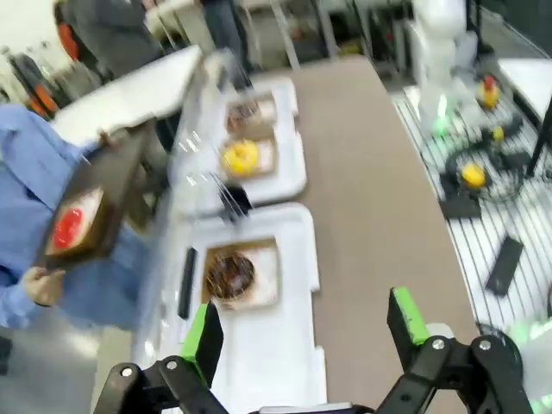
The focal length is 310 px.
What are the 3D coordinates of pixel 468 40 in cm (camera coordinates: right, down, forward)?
(133.2, -117.3, 163.4)

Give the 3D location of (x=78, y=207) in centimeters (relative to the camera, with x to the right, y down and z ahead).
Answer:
(-38.2, -0.7, 52.4)

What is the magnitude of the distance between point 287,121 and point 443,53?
48.3cm

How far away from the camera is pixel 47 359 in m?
1.610

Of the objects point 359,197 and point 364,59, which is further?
point 364,59

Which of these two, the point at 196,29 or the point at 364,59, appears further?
the point at 196,29

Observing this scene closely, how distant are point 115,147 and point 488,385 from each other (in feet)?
2.591

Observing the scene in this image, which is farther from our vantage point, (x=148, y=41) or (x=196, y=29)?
(x=196, y=29)

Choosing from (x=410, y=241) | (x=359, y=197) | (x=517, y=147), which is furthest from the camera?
(x=517, y=147)

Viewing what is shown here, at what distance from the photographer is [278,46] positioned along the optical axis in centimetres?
330.4

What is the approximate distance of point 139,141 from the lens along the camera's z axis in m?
0.656

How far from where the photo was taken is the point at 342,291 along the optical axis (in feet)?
1.681

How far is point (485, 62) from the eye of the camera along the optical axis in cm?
222.8

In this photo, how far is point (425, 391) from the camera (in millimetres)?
72

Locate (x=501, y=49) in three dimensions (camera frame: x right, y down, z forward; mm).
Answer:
(2349, -1679, 2318)

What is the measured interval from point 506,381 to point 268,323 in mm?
470

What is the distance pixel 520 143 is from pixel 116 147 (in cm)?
112.7

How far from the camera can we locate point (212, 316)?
135 mm

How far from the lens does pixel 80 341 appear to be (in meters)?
1.643

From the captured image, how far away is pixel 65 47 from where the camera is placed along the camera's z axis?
359.3 centimetres

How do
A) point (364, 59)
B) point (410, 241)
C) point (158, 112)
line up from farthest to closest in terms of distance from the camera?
point (158, 112)
point (364, 59)
point (410, 241)

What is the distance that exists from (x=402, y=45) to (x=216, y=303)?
8.174 ft

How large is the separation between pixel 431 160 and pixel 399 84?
178.0 cm
